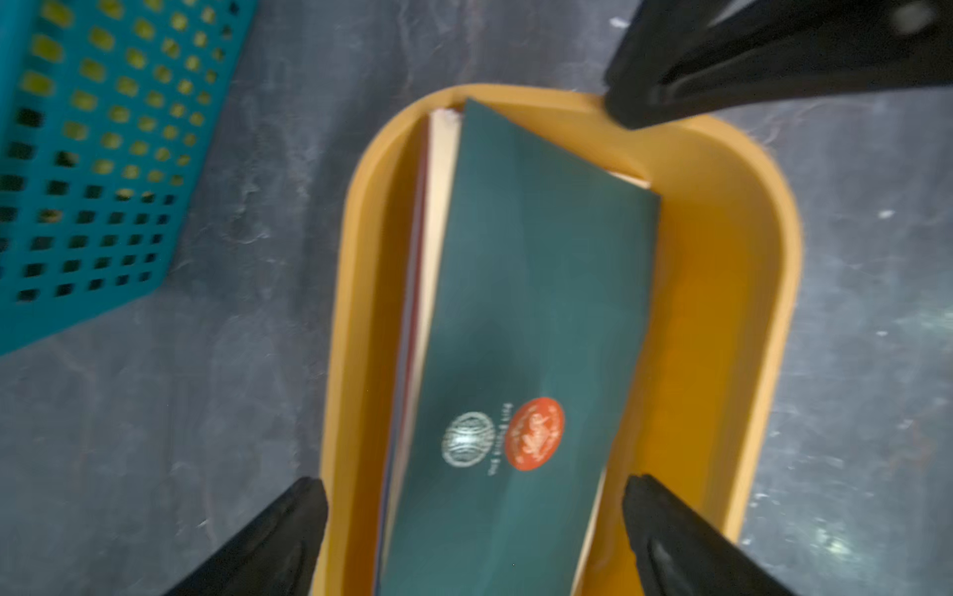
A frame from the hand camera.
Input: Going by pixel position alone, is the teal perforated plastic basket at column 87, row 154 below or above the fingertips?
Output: above
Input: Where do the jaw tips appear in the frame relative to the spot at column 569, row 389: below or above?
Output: below
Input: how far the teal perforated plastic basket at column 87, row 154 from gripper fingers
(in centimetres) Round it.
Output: 19
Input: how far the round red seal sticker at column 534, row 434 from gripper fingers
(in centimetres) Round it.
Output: 5
